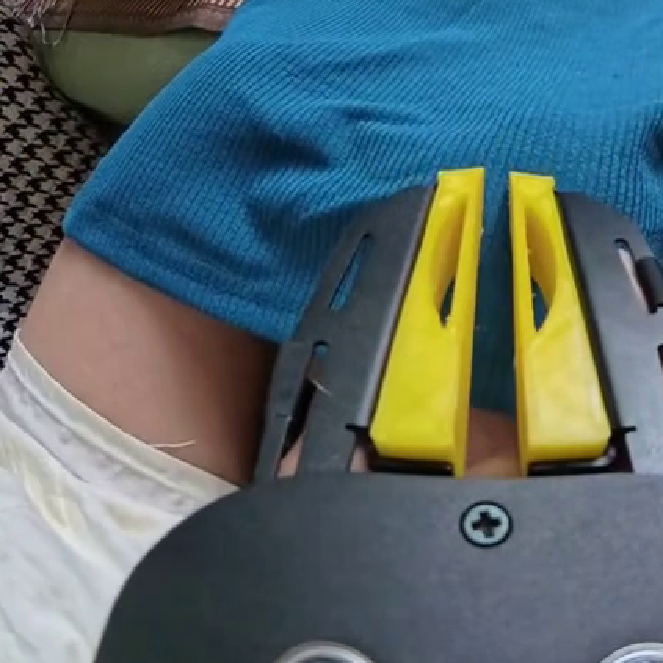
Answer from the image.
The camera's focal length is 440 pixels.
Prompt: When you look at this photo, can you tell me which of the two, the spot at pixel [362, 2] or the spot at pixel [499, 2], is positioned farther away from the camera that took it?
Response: the spot at pixel [362, 2]

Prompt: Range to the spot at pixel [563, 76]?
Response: That's 9.5 inches.

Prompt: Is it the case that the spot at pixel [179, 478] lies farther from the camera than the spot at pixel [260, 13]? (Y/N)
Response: N

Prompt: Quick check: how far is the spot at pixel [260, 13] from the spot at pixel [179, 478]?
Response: Best guess: 15.5 inches.

